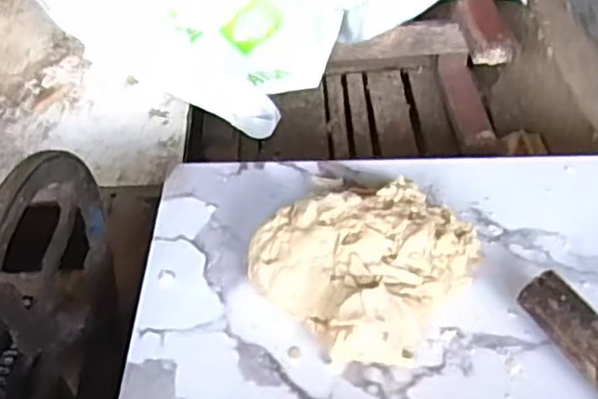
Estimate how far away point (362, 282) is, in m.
0.497
